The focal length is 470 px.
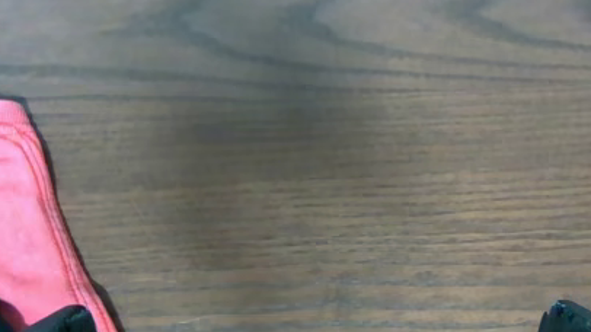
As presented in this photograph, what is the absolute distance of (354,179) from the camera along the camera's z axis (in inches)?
10.82

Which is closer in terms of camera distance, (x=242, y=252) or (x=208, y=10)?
(x=242, y=252)

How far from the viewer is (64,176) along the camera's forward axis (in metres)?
0.271

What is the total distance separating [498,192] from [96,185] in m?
0.231

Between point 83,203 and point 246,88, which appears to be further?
point 246,88

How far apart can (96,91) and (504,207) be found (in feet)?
0.827

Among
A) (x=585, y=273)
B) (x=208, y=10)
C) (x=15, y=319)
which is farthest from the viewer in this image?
(x=208, y=10)

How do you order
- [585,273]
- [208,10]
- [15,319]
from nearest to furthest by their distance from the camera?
[15,319] → [585,273] → [208,10]

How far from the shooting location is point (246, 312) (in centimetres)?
25.0

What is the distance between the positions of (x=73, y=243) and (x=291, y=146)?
0.130 metres

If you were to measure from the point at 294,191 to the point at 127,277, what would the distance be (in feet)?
0.329

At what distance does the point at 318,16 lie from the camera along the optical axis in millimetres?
310

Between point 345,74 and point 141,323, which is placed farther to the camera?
point 345,74

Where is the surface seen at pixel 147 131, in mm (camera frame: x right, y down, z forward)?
(-86, -20, 281)

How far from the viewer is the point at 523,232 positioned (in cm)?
26.7

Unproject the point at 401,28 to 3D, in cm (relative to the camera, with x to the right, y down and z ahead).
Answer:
(7.0, -9.1, 30.9)

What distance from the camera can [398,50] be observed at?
0.997 ft

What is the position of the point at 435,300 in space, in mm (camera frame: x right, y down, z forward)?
(76, 73, 254)

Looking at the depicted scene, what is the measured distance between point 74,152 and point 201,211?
0.082 metres

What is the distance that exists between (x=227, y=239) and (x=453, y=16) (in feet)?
0.683

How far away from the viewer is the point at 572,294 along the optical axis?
0.256 m

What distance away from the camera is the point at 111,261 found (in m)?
0.257

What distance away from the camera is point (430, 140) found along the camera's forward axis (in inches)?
11.18
